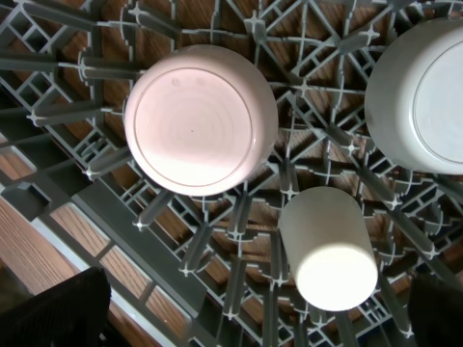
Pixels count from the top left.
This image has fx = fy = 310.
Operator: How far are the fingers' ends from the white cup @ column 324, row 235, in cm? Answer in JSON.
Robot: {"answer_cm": 13}
